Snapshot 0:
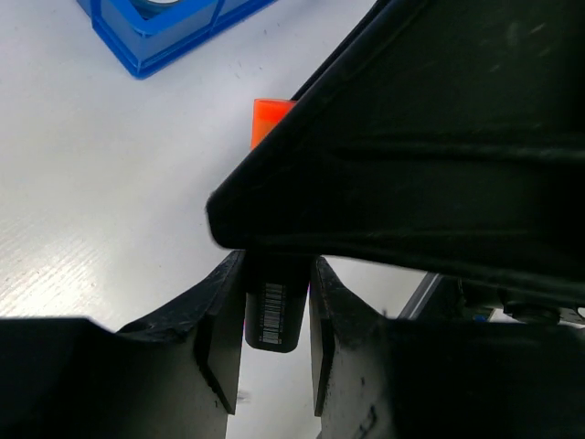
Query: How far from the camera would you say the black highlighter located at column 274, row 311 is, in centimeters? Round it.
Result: 15 cm
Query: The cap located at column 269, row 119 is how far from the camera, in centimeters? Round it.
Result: 12 cm
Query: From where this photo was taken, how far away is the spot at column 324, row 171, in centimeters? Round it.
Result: 7 cm
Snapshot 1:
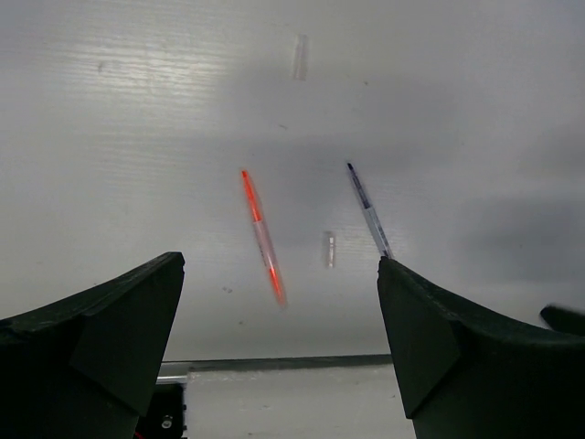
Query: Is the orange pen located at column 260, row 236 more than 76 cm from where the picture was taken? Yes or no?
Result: no
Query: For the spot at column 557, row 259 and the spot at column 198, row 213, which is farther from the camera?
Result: the spot at column 557, row 259
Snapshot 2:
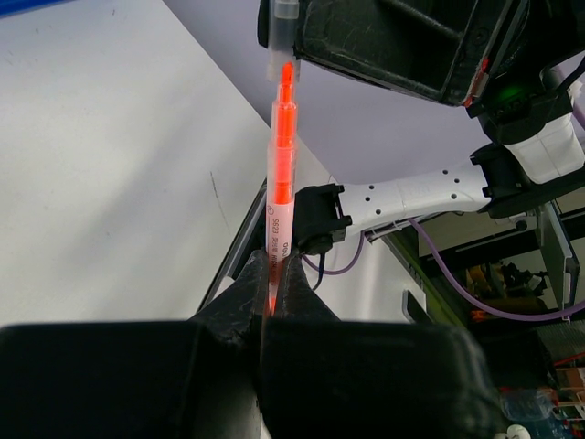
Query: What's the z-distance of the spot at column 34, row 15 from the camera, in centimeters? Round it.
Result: 41 cm
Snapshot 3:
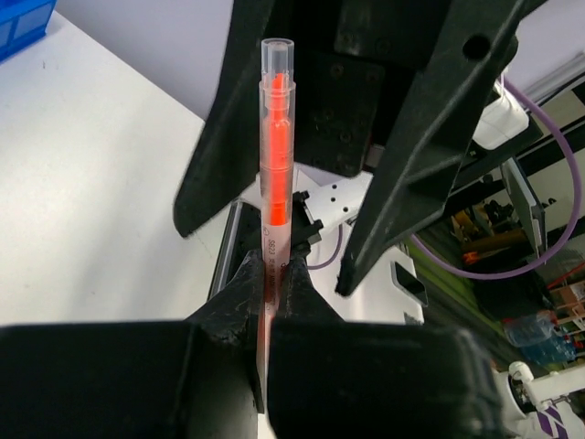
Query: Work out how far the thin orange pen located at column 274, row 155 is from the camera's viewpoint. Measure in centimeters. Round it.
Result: 10 cm
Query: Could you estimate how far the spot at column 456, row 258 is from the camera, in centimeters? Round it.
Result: 404 cm
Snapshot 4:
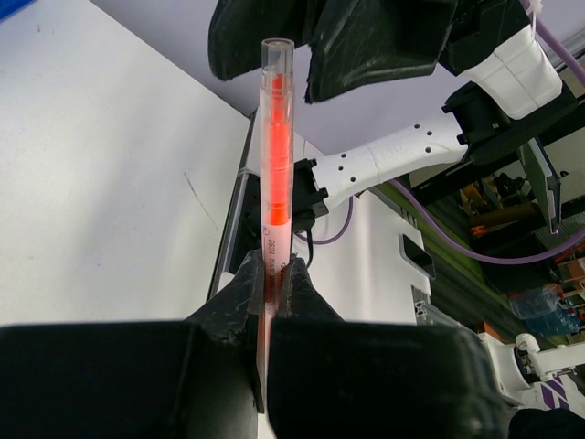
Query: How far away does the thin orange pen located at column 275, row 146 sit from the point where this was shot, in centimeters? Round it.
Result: 10 cm
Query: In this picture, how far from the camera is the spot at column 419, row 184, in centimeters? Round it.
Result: 356 cm
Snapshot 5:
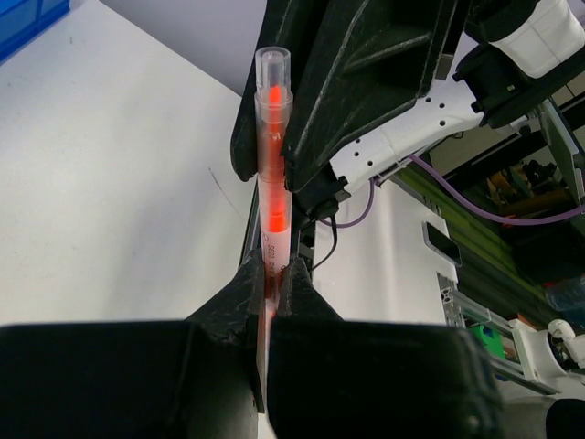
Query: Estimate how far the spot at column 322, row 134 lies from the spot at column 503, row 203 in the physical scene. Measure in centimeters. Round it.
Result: 468 cm
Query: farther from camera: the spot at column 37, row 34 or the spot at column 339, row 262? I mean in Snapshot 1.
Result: the spot at column 339, row 262
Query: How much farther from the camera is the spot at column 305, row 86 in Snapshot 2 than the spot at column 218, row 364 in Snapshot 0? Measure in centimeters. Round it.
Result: 60 cm
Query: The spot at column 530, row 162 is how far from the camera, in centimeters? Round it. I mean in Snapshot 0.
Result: 6 cm
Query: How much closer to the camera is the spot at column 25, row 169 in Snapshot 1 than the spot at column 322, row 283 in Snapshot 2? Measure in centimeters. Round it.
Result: 38 cm
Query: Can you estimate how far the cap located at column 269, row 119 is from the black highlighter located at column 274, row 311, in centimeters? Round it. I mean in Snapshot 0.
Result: 8 cm
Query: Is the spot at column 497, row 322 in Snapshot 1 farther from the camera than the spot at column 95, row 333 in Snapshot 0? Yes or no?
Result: yes
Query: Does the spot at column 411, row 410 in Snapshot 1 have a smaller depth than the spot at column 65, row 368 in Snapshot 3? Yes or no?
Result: no
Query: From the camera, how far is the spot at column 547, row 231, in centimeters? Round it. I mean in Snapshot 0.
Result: 7 cm
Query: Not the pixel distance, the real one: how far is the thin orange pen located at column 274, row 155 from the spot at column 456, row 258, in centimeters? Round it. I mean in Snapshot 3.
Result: 438 cm
